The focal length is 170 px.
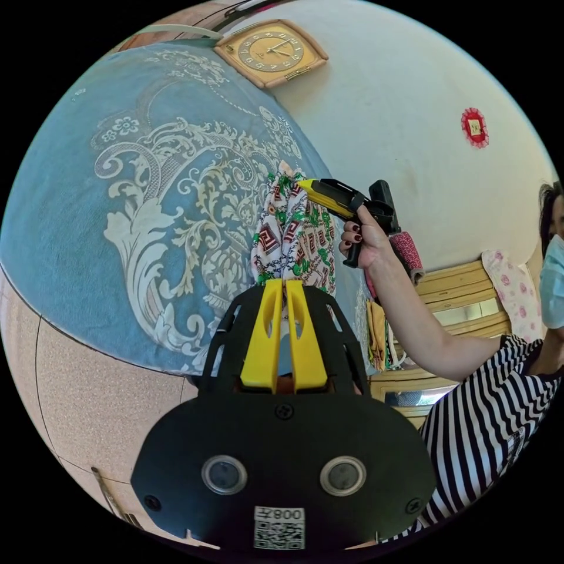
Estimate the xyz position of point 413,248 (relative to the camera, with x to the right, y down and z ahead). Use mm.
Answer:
(847, -260, 861)

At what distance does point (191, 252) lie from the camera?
0.462ft

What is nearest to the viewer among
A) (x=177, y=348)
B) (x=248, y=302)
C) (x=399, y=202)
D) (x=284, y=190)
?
(x=248, y=302)

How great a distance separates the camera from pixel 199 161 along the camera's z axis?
0.16 meters

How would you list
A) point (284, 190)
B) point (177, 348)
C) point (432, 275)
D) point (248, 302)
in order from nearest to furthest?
point (248, 302)
point (177, 348)
point (284, 190)
point (432, 275)

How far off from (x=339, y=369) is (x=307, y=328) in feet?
0.09

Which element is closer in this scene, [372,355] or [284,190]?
[284,190]

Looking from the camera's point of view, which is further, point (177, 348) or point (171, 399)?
point (171, 399)

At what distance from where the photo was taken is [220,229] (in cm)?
17.7

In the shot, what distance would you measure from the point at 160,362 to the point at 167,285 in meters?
0.07

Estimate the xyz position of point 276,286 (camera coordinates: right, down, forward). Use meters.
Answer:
(-0.005, -0.001, 0.113)

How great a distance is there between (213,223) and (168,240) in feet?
0.20

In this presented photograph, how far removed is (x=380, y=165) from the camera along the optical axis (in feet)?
2.17

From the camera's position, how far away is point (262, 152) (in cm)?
28.4

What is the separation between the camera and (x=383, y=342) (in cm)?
76.6

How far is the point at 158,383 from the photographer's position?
16.83 inches

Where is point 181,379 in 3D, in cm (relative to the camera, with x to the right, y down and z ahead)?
(-39.2, 34.9, 49.9)

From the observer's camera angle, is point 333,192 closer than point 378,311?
Yes

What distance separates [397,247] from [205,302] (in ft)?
3.82

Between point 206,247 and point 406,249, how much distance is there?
1138 millimetres

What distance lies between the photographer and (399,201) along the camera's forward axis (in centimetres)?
82.1

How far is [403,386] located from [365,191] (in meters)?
1.69

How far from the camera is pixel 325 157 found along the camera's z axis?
69.4 cm
